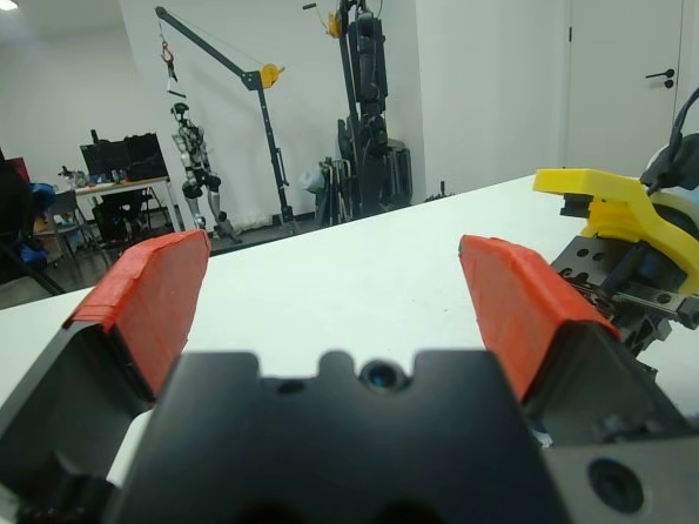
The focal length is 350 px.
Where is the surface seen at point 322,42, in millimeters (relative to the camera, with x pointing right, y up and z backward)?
(-218, 1747, -2868)

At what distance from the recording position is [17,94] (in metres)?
2.98

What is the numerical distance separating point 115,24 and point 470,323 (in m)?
3.97

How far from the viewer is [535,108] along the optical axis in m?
2.47

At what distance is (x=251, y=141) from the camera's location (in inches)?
117.94

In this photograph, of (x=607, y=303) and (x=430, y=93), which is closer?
(x=607, y=303)

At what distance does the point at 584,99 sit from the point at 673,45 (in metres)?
0.54

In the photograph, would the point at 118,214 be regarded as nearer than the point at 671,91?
No

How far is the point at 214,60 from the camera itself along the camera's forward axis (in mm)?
2747

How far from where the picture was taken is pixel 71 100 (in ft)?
10.12

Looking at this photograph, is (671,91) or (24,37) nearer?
(671,91)

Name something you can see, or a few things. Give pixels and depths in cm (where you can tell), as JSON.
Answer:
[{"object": "cluttered desk", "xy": [122, 189]}, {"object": "seated person", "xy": [0, 214], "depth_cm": 204.3}, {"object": "closed door", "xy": [670, 88], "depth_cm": 187.1}]

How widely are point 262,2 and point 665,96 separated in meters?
2.69

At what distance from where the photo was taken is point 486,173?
2.57 m

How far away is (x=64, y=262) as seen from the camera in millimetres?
2974

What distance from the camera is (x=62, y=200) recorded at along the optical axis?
8.881 ft

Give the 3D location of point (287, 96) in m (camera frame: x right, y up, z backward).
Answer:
(-0.515, 1.360, -2.941)

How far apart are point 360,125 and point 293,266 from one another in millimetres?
1692
